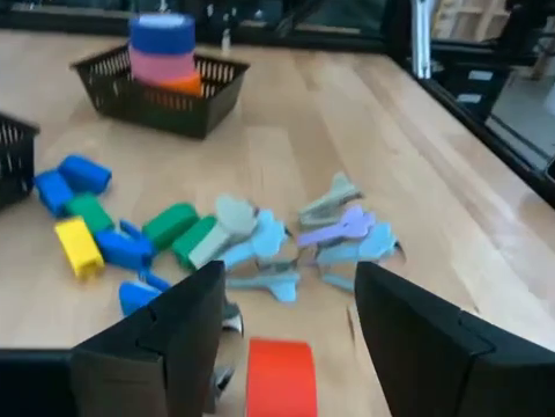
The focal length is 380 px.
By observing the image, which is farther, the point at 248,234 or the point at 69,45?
the point at 69,45

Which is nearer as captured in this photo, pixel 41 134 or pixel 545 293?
pixel 545 293

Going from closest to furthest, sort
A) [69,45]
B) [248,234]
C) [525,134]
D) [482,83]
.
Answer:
1. [248,234]
2. [69,45]
3. [482,83]
4. [525,134]

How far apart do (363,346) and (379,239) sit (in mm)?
65

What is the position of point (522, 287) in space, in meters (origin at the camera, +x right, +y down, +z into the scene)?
(0.176, 0.057, 0.279)

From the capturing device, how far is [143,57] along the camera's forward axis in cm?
34.8

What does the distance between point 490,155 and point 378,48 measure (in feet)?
1.198

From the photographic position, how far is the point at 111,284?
0.760 feet

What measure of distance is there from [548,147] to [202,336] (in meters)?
3.247

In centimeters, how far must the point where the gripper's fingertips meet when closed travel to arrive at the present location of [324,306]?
14.1

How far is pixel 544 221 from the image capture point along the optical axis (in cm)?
34.8

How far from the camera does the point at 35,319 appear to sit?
20.5 centimetres

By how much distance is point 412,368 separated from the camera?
0.249 feet

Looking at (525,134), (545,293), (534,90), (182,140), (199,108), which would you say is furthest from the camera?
(534,90)

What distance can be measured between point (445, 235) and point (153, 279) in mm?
233

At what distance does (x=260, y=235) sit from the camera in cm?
23.1

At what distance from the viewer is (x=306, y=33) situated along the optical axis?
28.06 inches

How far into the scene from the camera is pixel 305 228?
295mm

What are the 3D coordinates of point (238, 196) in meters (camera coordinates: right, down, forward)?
(-0.034, -0.010, 0.320)

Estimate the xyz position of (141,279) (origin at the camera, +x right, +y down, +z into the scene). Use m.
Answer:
(-0.085, 0.044, 0.227)

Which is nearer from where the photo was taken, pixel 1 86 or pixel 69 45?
pixel 1 86

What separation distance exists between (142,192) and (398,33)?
58.4 cm

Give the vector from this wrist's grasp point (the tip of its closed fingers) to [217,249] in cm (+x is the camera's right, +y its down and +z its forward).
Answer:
(-4.1, 0.6, 12.5)

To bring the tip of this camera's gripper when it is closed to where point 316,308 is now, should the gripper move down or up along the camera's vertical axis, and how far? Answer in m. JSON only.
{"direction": "down", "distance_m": 0.043}

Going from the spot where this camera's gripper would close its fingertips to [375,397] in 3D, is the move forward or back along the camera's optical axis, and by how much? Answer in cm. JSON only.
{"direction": "forward", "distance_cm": 8.9}

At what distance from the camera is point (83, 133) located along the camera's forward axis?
1.214 ft

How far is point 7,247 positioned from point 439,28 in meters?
4.086
